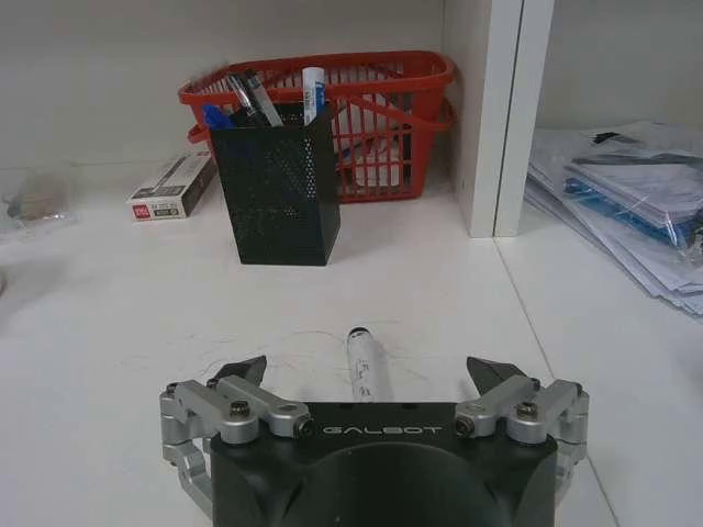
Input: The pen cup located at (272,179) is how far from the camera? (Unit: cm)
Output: About 30.2 centimetres from the camera.
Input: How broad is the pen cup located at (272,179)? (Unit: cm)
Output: Looks like 9.2 centimetres.
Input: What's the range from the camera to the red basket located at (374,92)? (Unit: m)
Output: Somewhere near 0.351 metres.
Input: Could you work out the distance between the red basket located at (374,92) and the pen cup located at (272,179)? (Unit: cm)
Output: Roughly 12.1 centimetres in a straight line.
